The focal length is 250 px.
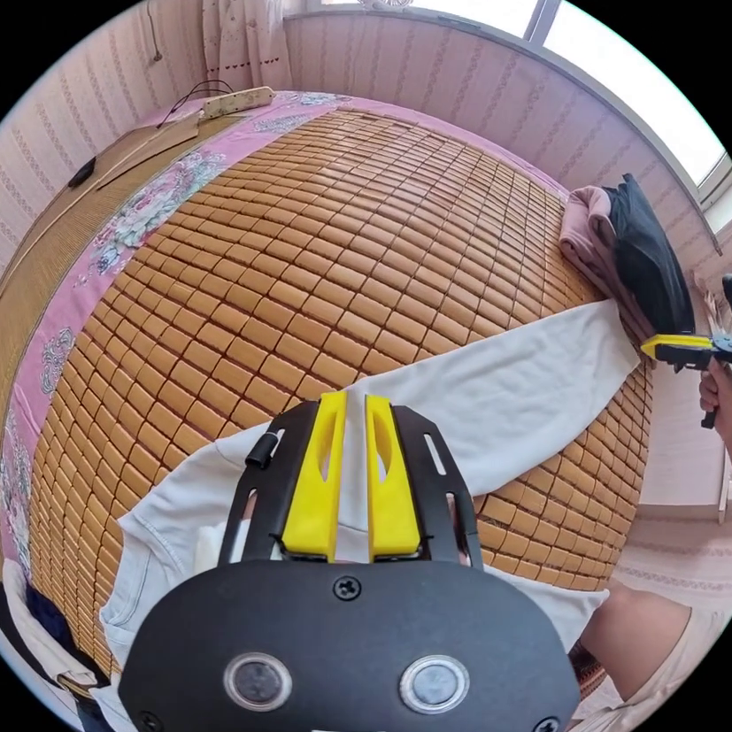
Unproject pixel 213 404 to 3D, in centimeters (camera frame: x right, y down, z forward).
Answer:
(-22.2, 5.3, 31.8)

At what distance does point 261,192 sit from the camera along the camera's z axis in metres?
0.46

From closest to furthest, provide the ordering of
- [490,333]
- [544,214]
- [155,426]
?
[155,426]
[490,333]
[544,214]

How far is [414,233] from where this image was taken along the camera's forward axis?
0.46 m

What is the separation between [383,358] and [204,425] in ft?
0.93

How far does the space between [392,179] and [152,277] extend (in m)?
0.58

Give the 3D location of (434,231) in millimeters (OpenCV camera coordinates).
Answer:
(141, -280, 467)

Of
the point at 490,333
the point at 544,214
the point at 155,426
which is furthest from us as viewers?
the point at 544,214

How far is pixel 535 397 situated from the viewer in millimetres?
366

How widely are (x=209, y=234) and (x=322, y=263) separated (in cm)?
26.5

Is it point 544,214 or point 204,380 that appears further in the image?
point 544,214

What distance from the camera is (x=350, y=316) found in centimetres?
38.2

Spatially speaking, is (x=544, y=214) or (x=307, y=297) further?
(x=544, y=214)

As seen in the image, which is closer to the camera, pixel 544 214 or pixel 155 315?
pixel 155 315

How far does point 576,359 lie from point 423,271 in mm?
363

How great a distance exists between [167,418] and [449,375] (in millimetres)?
436

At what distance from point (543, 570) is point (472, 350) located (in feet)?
1.39

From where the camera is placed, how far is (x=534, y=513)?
12.32 inches

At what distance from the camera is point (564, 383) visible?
1.260ft

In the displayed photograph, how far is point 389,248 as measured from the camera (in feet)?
1.43

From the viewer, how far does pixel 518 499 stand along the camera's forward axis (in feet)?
1.04

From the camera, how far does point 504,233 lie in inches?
19.85

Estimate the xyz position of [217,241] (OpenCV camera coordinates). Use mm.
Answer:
(-289, -254, 408)
